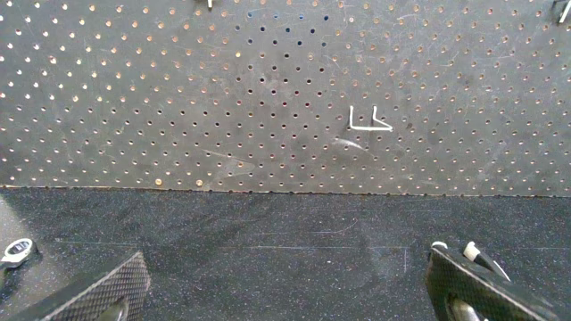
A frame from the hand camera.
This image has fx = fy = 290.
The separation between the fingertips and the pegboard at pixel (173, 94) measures 276 millimeters.
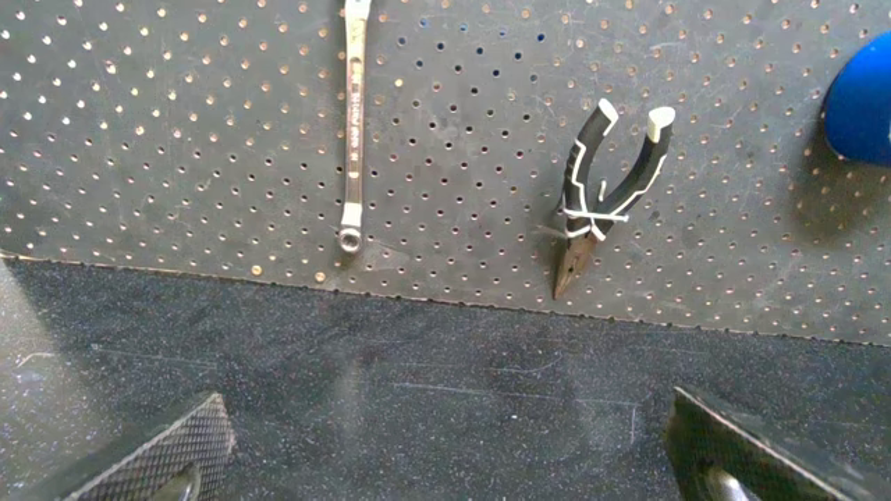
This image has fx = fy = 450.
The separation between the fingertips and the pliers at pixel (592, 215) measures 248 millimeters.
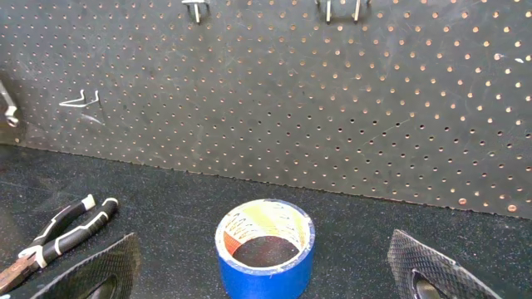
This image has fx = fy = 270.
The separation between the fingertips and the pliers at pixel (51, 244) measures 302 millimeters.
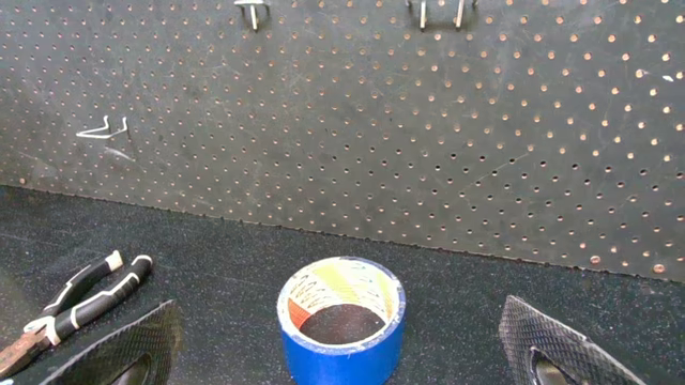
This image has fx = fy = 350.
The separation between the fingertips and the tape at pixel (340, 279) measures 189 millimeters.
